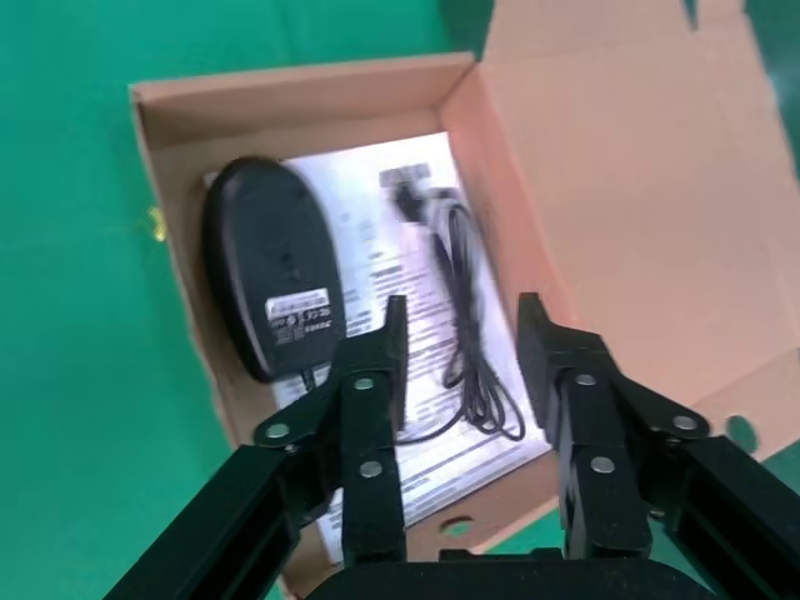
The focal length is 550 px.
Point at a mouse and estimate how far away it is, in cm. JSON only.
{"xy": [271, 263], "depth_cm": 26.0}
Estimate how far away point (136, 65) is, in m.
0.268
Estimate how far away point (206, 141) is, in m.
0.274
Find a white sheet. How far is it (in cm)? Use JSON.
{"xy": [399, 250], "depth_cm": 30.9}
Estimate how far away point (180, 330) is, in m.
0.257
